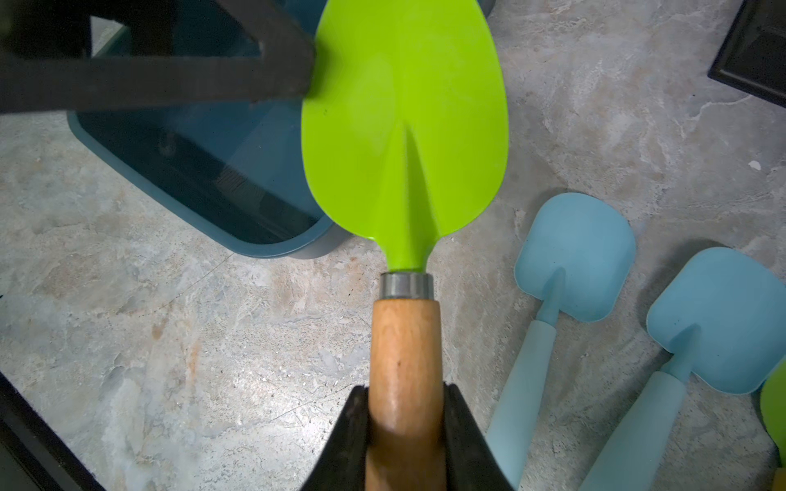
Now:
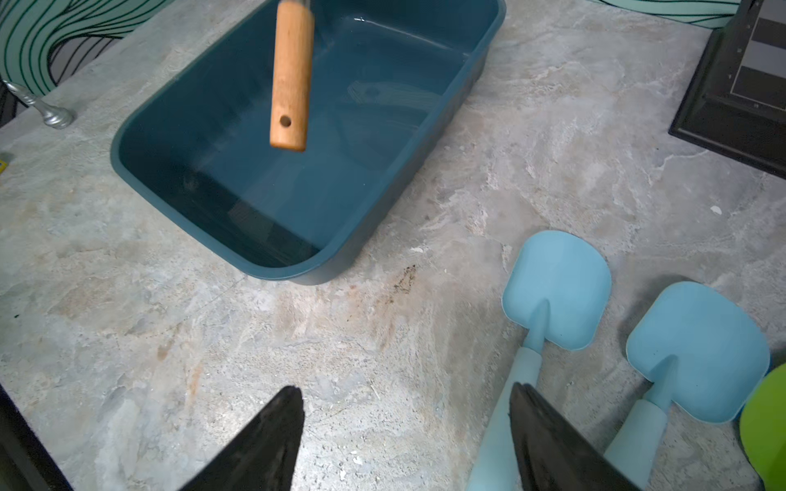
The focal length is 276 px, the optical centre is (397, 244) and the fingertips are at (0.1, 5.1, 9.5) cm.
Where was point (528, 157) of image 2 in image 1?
[546, 108]
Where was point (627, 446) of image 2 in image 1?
[642, 416]
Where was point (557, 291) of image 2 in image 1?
[574, 258]
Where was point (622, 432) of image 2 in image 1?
[637, 403]
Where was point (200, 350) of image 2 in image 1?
[196, 327]
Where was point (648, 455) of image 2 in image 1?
[664, 424]
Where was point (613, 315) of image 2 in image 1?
[633, 283]
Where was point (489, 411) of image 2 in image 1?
[499, 385]
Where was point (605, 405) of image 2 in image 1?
[620, 376]
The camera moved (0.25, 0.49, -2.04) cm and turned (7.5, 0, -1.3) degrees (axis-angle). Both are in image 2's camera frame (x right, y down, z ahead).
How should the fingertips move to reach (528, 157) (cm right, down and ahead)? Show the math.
In image 1: (546, 108)
Lens distortion: small
Without the rotation = (546, 108) rotated by (-7.5, 0, 1.3) degrees = (541, 154)
Disparity in x = 541 - 528 = 13 px
Pixels from centre = 541 - 397 = 144 px
Depth = (focal length * move right - pixels from centre * move ahead) / disparity = (276 * 0.25 - 144 * (-2.04)) / 13 = (69 - (-293.76)) / 13 = 362.76 / 13 = 27.9 cm
Right of the camera ~ 13.2 cm
Down from the camera ~ -8.2 cm
Offset = (right, down, depth) - fingertips = (13.2, -8.2, 27.9) - (0.1, 5.1, 9.5) = (13.1, -13.3, 18.4) cm
Would closing now pinch that exact spot? no
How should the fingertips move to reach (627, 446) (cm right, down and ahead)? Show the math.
In image 1: (642, 416)
Lens distortion: small
Without the rotation = (642, 416) rotated by (-7.5, 0, 1.3) degrees = (662, 477)
Disparity in x = 662 - 627 = 35 px
Pixels from centre = 662 - 397 = 265 px
Depth = (focal length * move right - pixels from centre * move ahead) / disparity = (276 * 0.25 - 265 * (-2.04)) / 35 = (69 - (-540.6)) / 35 = 609.6 / 35 = 17.4 cm
Right of the camera ~ 14.5 cm
Down from the camera ~ 12.0 cm
Offset = (right, down, depth) - fingertips = (14.5, 12.0, 17.4) - (0.1, 5.1, 9.5) = (14.4, 6.9, 7.9) cm
Would closing now pinch that exact spot? no
